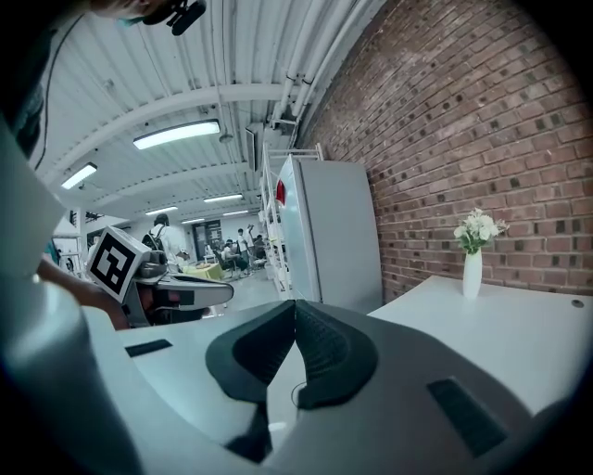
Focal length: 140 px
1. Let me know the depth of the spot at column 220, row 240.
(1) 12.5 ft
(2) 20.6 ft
1
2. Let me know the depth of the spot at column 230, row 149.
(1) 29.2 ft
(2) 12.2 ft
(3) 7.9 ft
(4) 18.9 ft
3
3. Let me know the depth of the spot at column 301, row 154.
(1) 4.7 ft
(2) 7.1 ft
1
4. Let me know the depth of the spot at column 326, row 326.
0.2 ft.
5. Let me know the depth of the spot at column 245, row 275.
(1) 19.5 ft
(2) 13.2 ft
2
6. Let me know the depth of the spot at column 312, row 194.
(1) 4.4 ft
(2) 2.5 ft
2
